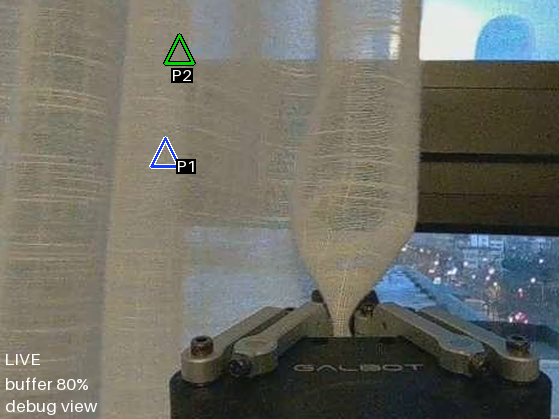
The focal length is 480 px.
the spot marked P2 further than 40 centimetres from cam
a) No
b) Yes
a)
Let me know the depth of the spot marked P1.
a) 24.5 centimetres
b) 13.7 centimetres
a)
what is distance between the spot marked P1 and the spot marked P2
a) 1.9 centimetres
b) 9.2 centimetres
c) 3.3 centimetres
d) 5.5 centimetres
d)
